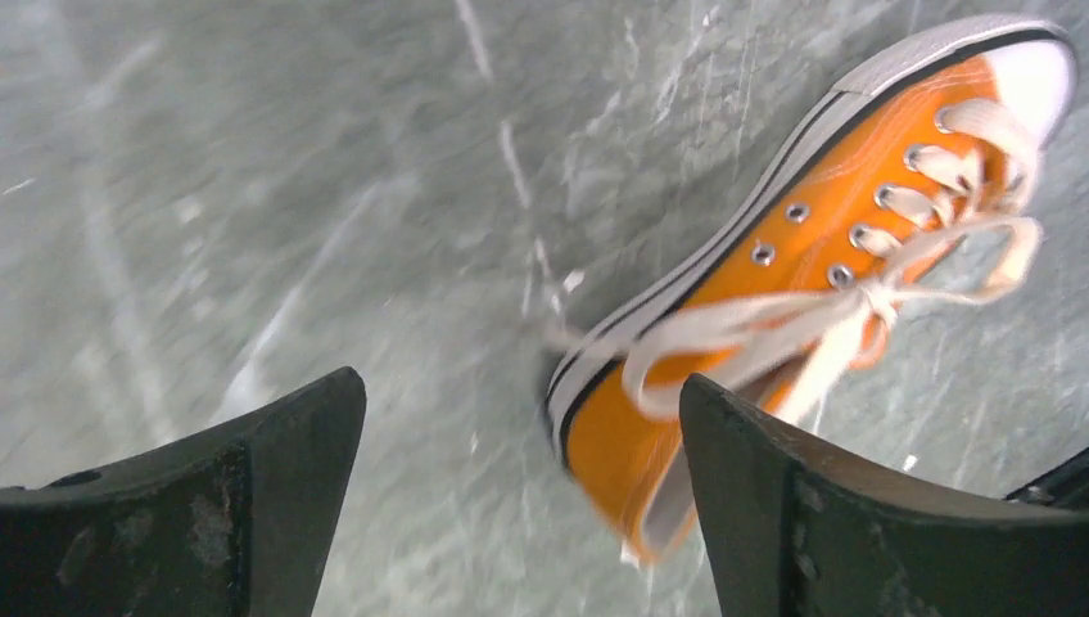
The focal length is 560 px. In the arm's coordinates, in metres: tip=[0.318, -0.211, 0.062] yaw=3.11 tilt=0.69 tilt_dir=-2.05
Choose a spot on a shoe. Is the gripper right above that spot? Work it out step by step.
Shoe: pixel (902, 172)
Spot straight below the gripper: (472, 316)
Gap right in the image: about 0.140 m
Gap up in the image: about 0.052 m
Image right, in the arm's axes = (cos(yaw), sin(yaw)) = (cos(3.11), sin(3.11)) = (-1.000, 0.032)
Image up, in the arm's axes = (-sin(yaw), cos(yaw)) = (-0.032, -1.000)
Move = gap right * image right + gap up * image up = 0.140 * (-1.000, 0.032) + 0.052 * (-0.032, -1.000) = (-0.142, -0.048) m
Goal = tip + move = (0.318, -0.211) + (-0.142, -0.048) = (0.176, -0.259) m
Length of the move = sqrt((-0.142)^2 + (-0.048)^2) = 0.150 m
Lined up (within 0.02 m)? 0.150 >= 0.02, so no
